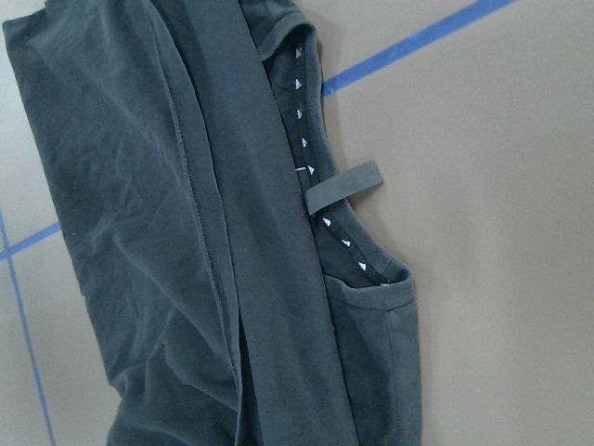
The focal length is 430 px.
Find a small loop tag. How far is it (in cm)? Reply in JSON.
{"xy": [362, 177], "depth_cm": 27.9}
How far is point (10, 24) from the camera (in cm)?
44.5
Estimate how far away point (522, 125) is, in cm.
23.4
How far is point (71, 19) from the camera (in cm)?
41.1
